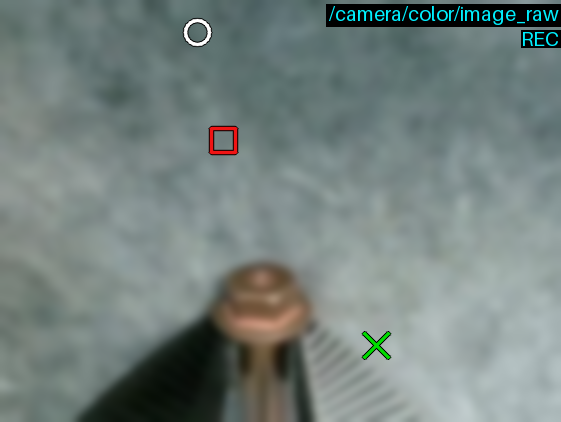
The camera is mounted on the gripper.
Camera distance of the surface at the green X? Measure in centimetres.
12.5
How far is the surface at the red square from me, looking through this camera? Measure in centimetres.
10.4
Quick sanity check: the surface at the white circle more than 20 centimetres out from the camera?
No
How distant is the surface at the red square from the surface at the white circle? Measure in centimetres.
2.0
